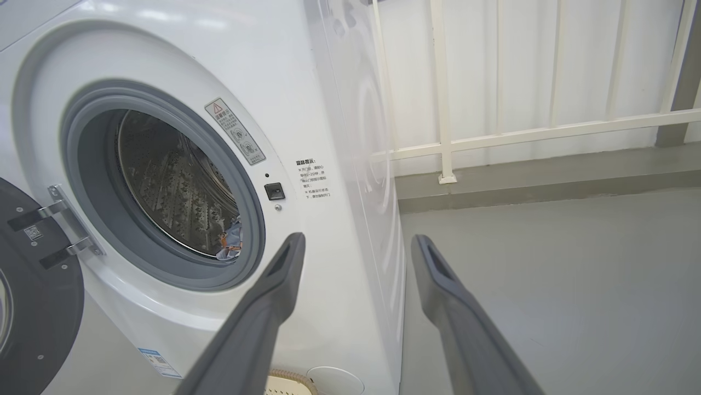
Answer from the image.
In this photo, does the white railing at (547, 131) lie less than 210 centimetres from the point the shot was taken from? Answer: Yes.
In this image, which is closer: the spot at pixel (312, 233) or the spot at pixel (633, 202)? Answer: The spot at pixel (312, 233).
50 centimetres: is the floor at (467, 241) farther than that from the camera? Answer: Yes.
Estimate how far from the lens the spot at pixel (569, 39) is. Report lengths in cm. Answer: About 84.6 centimetres.
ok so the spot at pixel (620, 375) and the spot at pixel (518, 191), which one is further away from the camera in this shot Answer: The spot at pixel (518, 191).
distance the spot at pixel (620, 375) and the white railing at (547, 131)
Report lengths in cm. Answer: About 78.2 centimetres.
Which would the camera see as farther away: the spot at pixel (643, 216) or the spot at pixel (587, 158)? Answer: The spot at pixel (587, 158).
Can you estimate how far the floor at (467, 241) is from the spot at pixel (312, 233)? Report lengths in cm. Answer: About 69.4 centimetres.
